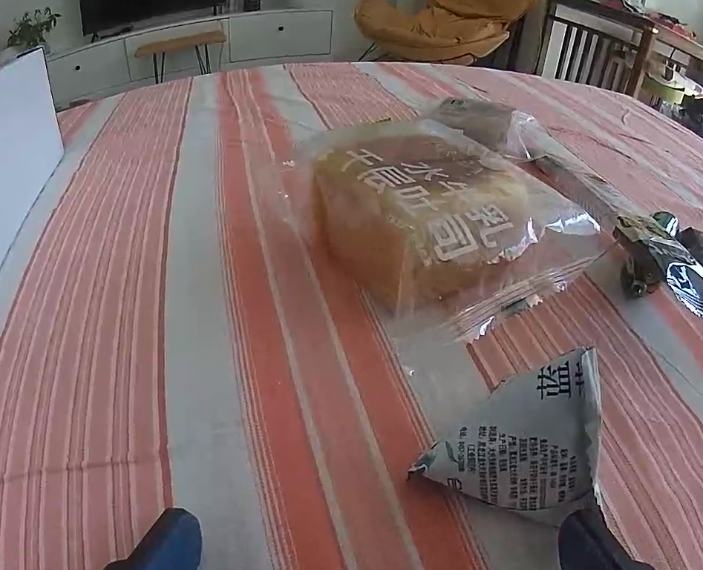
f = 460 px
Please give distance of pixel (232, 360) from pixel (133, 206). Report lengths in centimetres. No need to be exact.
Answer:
Roughly 14 cm
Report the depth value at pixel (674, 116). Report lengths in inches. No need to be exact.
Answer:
Roughly 29 in
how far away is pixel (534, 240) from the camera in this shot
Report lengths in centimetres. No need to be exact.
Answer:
Roughly 15 cm
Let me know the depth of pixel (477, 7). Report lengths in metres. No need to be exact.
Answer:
Roughly 2.05 m
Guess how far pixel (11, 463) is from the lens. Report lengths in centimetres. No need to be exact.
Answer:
Roughly 12 cm
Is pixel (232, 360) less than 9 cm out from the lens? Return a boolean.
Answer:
False
